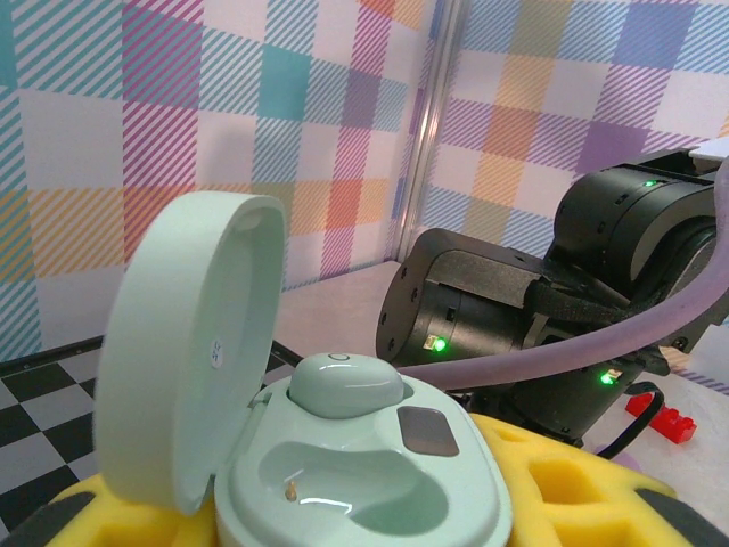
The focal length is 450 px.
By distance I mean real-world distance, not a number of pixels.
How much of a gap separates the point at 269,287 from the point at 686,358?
85.5 centimetres

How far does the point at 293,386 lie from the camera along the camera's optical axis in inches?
3.25

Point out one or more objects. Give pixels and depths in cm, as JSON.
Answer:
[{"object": "seated earbud", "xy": [345, 388], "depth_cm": 7.8}]

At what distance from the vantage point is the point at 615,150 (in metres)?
0.738

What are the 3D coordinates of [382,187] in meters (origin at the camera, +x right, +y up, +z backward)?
(0.048, 0.173, -0.886)

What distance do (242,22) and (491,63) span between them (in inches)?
19.78

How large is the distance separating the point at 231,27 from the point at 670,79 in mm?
647

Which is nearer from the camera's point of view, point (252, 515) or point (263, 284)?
point (252, 515)

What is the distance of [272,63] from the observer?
0.575 metres

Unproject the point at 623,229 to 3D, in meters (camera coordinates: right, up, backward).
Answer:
(0.114, 0.019, -0.190)

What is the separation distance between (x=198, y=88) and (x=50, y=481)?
41.3 centimetres

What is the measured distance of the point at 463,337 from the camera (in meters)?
0.192

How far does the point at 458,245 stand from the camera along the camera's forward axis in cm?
19.5

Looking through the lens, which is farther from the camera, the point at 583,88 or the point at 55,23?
the point at 583,88

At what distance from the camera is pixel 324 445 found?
6.7 cm

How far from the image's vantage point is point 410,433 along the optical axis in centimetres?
7.1

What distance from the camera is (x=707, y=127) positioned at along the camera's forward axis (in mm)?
663

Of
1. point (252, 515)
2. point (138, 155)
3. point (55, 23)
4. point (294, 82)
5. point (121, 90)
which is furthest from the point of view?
point (294, 82)
